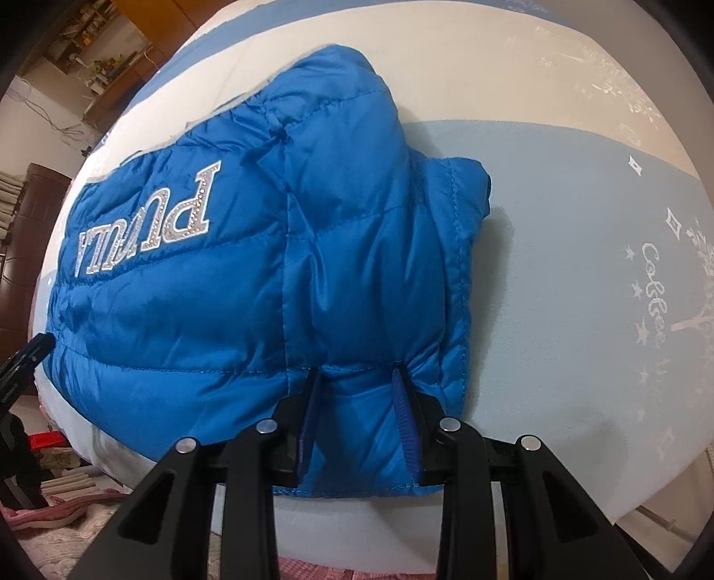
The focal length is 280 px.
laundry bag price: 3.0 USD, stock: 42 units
**Question:** Is the camera closer to the surface at (209, 127) than to the spot @ (580, 250)? Answer yes or no.
**Answer:** no

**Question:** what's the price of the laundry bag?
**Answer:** 3.0 USD

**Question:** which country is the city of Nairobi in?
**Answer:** Nairobi is in Kenya.

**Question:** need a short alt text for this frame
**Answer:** Gripper over a folded blue quilted garment

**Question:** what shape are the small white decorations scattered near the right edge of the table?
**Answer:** mostly stars

**Question:** What's the depth of the jacket @ (223, 312) in this frame?
**Answer:** 10.9 cm

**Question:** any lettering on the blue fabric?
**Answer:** yes, there is

